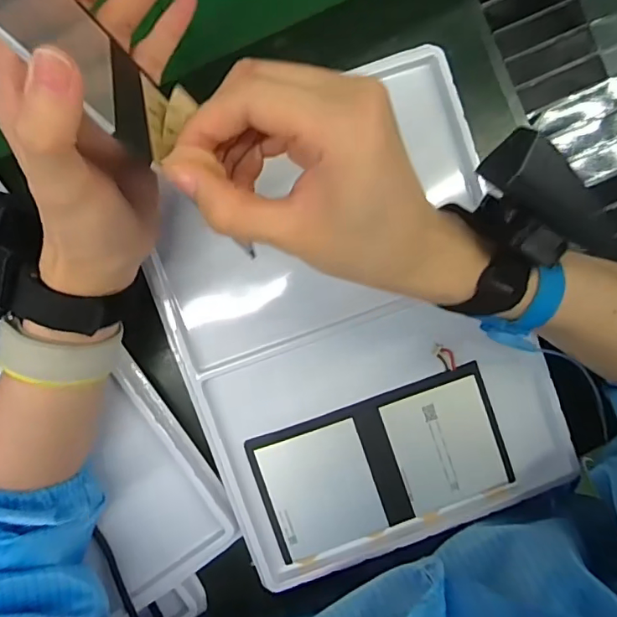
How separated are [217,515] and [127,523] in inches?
2.63

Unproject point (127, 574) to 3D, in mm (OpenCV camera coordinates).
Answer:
(-128, 189, 360)

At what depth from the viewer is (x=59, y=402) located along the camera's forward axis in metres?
0.29

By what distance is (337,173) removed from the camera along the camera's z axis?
204 mm

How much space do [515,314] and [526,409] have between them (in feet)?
0.42

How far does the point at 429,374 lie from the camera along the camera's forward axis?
0.36 m

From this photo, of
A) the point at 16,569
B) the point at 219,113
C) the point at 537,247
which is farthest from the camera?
the point at 16,569

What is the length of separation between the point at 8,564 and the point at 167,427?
11.8cm

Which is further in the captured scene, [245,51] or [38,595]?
[245,51]

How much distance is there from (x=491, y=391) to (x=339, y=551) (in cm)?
15.7

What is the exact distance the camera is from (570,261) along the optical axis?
0.924ft

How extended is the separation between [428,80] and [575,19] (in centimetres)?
13.9

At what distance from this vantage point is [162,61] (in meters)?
0.28

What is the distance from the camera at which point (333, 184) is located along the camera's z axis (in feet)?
0.68

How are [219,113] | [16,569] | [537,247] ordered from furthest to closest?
[16,569] → [537,247] → [219,113]

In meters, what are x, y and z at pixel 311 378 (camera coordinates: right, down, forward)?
(0.002, 0.051, 0.368)

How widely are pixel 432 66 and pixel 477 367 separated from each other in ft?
0.69

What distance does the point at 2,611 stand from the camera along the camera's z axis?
0.28 meters

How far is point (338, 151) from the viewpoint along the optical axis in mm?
197

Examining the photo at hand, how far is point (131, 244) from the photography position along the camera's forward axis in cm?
26.4

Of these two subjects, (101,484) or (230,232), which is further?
(101,484)

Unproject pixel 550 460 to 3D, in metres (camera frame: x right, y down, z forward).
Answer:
(0.176, 0.111, 0.369)

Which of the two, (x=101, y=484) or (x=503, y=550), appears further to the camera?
(x=101, y=484)
